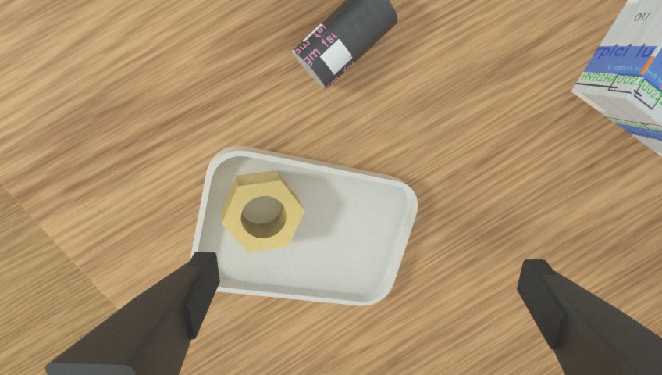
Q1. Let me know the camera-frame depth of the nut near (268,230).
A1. Depth: 23.9 centimetres.

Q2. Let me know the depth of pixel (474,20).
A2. Depth: 24.4 centimetres.

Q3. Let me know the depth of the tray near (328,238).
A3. Depth: 26.2 centimetres.

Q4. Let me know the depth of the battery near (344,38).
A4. Depth: 20.5 centimetres.

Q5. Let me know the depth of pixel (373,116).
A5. Depth: 24.8 centimetres.

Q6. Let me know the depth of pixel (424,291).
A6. Depth: 29.6 centimetres.

